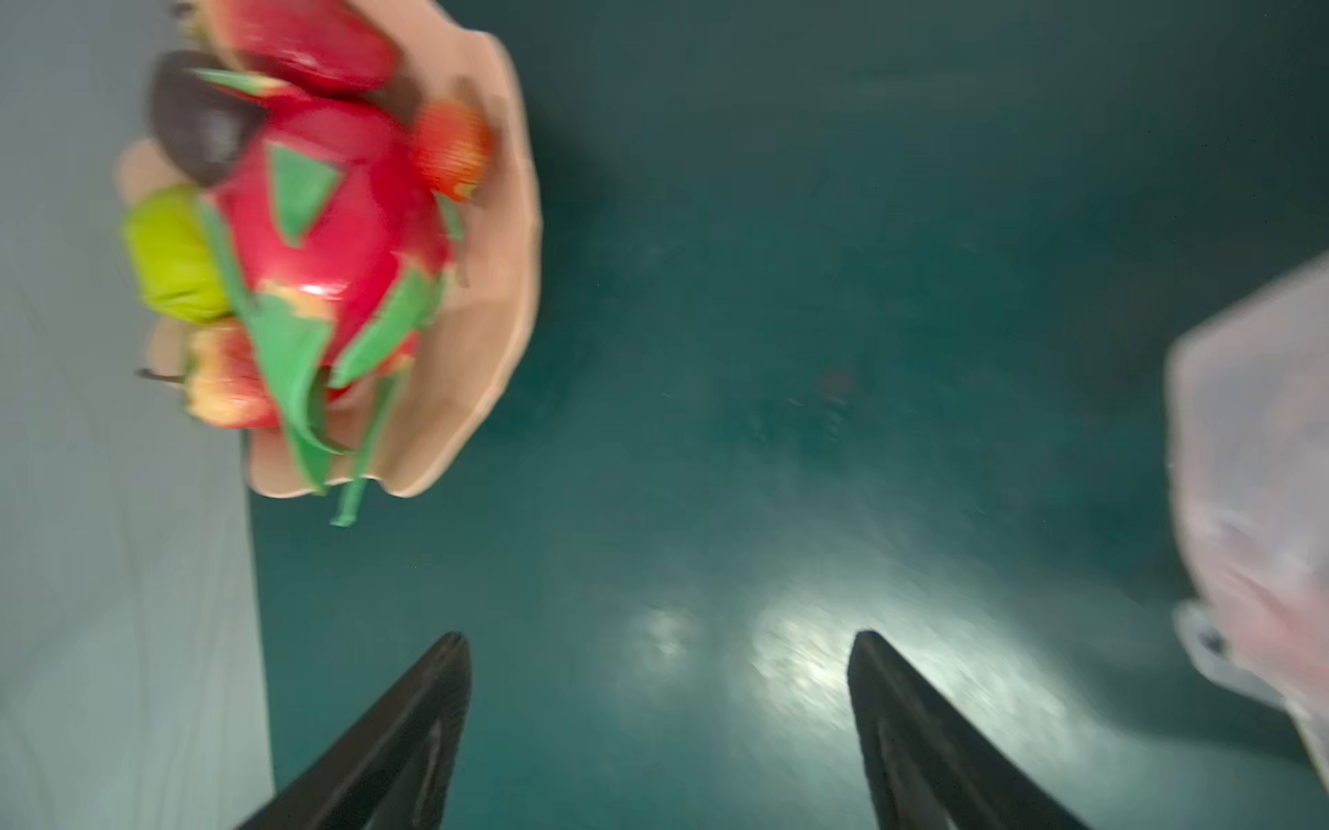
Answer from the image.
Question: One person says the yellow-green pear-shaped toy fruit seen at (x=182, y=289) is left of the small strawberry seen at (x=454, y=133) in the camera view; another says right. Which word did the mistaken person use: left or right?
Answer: Right.

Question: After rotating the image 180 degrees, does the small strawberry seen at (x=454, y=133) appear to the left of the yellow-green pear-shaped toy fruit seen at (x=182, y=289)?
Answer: Yes.

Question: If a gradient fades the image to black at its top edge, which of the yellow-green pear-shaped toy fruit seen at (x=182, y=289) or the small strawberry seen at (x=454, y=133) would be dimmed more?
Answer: The small strawberry.

